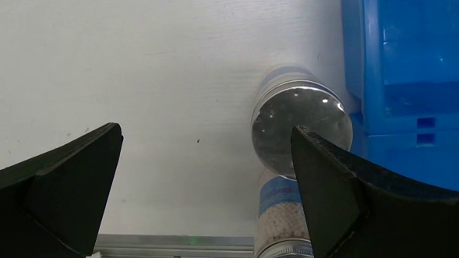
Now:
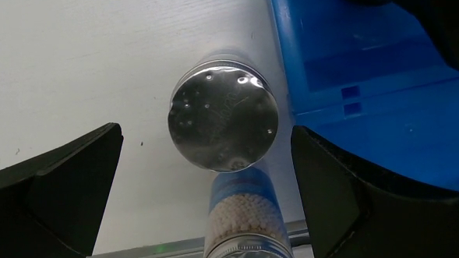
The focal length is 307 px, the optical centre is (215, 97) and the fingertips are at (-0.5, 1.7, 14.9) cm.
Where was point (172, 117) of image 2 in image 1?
[257, 124]
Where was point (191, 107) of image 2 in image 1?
[275, 118]
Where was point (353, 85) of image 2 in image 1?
[431, 116]
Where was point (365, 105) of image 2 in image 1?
[440, 137]
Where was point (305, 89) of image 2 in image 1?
[381, 113]
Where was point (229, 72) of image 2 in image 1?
[315, 92]
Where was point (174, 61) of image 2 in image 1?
[241, 69]
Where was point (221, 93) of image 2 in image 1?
[305, 110]
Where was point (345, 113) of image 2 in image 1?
[418, 141]
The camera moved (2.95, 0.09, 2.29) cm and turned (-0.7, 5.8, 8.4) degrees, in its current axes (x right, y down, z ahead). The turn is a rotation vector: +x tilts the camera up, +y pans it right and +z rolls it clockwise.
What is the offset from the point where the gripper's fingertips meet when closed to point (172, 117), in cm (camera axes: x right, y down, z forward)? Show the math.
Same point in image 1: (257, 124)
Lens distortion: small
With the camera's turn undone = (257, 124) rotated by (0.7, -5.8, -8.4) degrees = (229, 116)
Disparity in x = 229 - 172 = 57 px
Pixels from centre = 229 - 215 = 14 px
Depth = (focal length * move right - pixels from centre * move ahead) / disparity = (307 * 2.95 - 14 * 2.29) / 57 = (905.65 - 32.06) / 57 = 873.59 / 57 = 15.3 cm
Right of the camera = (x - centre x) * depth / focal length = (172 - 215) * 15.3 / 307 = -2.1 cm
Down from the camera = (y - centre y) * depth / focal length = (117 - 97) * 15.3 / 307 = 1.0 cm
From the fingertips = (right, down, depth) - fingertips = (-2.1, 1.0, 15.3) - (-0.5, 1.7, 14.9) = (-1.6, -0.7, 0.4) cm
If I closed now, would that point be between the fingertips? maybe
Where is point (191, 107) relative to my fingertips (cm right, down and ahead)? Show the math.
Same point in image 1: (275, 118)
Lens distortion: small
With the camera's turn undone = (275, 118) rotated by (0.7, -5.8, -8.4) degrees = (245, 107)
Disparity in x = 245 - 191 = 54 px
Pixels from centre = 245 - 215 = 30 px
Depth = (focal length * move right - pixels from centre * move ahead) / disparity = (307 * 2.95 - 30 * 2.29) / 54 = (905.65 - 68.7) / 54 = 836.95 / 54 = 15.5 cm
Right of the camera = (x - centre x) * depth / focal length = (191 - 215) * 15.5 / 307 = -1.2 cm
Down from the camera = (y - centre y) * depth / focal length = (107 - 97) * 15.5 / 307 = 0.5 cm
From the fingertips = (right, down, depth) - fingertips = (-1.2, 0.5, 15.5) - (-0.5, 1.7, 14.9) = (-0.7, -1.2, 0.6) cm
If I closed now, would that point be between the fingertips? maybe
